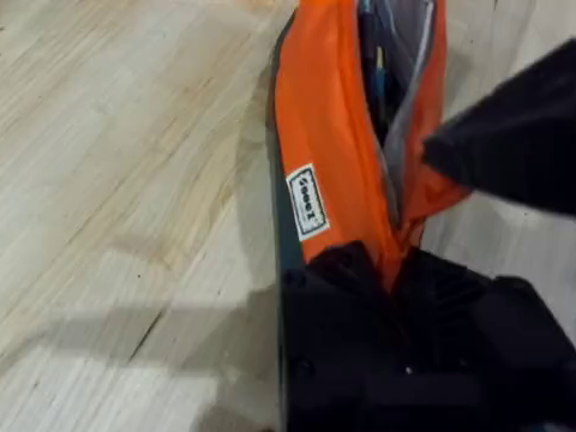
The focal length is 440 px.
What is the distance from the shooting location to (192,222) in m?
0.261

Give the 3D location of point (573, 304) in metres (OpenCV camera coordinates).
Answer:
(0.184, 0.057, 0.289)

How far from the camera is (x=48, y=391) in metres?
0.214

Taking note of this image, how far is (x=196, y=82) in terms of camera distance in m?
0.300

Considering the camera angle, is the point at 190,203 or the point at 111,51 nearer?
the point at 190,203

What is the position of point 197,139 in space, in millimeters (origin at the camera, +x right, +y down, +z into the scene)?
(-59, -50, 283)

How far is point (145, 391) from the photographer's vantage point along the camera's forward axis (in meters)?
0.223

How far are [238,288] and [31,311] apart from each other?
0.110 metres

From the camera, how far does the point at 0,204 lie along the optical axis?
244 millimetres

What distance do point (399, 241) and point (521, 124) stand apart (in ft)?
0.258

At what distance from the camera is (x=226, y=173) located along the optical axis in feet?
0.912

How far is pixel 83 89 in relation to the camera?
0.924ft

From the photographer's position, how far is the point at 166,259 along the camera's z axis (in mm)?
250

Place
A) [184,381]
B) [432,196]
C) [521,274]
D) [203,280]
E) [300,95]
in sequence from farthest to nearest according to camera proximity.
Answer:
1. [521,274]
2. [203,280]
3. [184,381]
4. [300,95]
5. [432,196]

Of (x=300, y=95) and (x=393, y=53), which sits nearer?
(x=300, y=95)

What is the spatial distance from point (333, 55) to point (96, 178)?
15.8cm

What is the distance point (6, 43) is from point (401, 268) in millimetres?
289
